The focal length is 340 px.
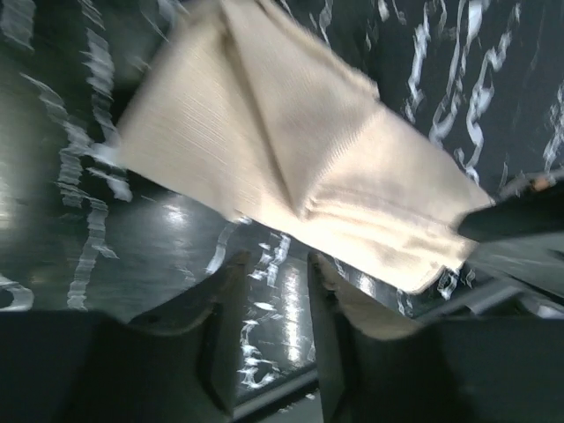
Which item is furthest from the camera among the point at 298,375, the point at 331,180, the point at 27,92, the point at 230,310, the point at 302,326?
the point at 298,375

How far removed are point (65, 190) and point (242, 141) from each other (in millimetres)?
81

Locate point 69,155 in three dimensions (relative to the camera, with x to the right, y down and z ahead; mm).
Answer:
(-91, -25, 145)

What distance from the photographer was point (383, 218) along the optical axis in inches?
8.29

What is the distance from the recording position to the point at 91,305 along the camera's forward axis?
17.7cm

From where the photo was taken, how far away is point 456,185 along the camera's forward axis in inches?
9.85

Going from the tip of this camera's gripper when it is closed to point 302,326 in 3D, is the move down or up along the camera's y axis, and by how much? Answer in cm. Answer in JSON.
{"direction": "down", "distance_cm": 6.7}

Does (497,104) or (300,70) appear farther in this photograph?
(497,104)

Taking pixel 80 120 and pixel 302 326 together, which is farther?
pixel 302 326

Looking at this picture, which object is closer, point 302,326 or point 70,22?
point 70,22

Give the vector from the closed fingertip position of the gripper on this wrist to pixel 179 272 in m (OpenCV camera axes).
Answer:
(-0.057, 0.014, 0.045)

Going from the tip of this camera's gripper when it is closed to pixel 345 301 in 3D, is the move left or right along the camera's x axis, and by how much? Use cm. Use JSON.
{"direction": "right", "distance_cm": 1.8}

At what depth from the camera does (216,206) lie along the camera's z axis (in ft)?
0.535

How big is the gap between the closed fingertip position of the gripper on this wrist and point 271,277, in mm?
83

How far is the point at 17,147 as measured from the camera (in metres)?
0.136

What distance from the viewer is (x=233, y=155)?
159mm

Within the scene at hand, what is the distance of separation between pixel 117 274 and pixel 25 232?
45 mm

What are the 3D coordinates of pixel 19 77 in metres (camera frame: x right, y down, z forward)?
(-0.099, -0.052, 0.128)

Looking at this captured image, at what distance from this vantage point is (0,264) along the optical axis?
0.490ft

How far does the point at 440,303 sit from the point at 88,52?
0.365 metres

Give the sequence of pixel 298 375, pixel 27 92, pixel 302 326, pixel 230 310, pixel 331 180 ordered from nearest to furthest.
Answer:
pixel 230 310, pixel 27 92, pixel 331 180, pixel 302 326, pixel 298 375

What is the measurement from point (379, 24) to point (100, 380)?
0.212 m

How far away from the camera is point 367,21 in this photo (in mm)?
187

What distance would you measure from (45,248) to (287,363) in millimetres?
195

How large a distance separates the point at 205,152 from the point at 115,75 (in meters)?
0.048

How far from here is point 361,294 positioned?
0.097m

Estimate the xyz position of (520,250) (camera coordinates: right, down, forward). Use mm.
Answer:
(114, 17, 164)
